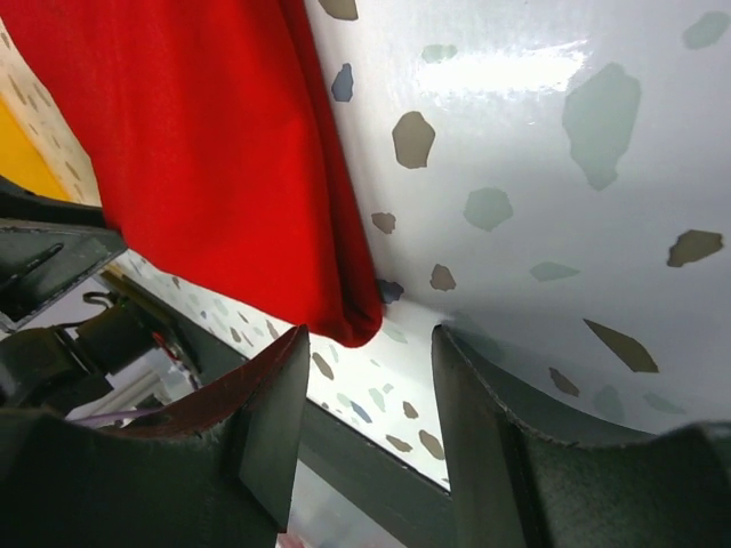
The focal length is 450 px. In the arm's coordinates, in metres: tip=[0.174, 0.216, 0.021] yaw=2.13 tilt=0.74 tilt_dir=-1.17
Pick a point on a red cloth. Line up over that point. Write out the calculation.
Red cloth: at (194, 103)
Spot straight below the gripper: (401, 308)
Gap right in the image ≈ -0.065 m
Gap up in the image ≈ 0.062 m
Image right, in the arm's axes = (cos(yaw), sin(yaw)) = (cos(2.13), sin(2.13)) = (-0.531, 0.848)
Image up, in the arm's axes = (-sin(yaw), cos(yaw)) = (-0.848, -0.531)
Move = gap right * image right + gap up * image up = -0.065 * (-0.531, 0.848) + 0.062 * (-0.848, -0.531) = (-0.018, -0.088) m
Target = tip + move = (0.174, 0.216) + (-0.018, -0.088) = (0.156, 0.128) m
Distance to move = sqrt((-0.018)^2 + (-0.088)^2) = 0.090 m
Lined up already (within 0.02 m)? 0.090 >= 0.02, so no
